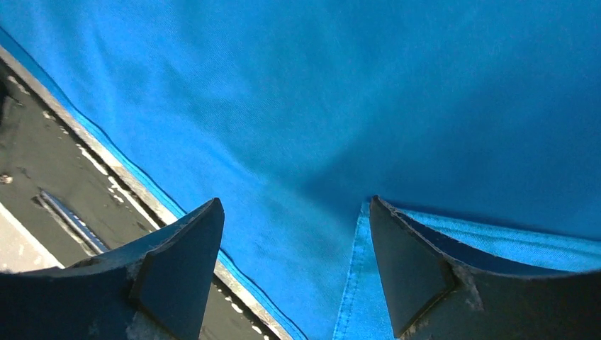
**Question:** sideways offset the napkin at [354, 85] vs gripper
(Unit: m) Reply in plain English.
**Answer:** The side offset from the fingertips to the napkin at [354, 85] works out to 0.029 m to the right.

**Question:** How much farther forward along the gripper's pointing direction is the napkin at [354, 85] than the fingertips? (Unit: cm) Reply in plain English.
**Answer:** In the pointing direction, the distance still to close between the jaws and the napkin at [354, 85] is 4.5 cm.

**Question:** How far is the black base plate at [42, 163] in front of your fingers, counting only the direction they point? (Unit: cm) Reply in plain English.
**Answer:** Along the gripper's pointing direction, the black base plate at [42, 163] lies ahead of the fingertips by 7.1 cm.

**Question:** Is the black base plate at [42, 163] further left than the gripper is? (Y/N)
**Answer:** Y

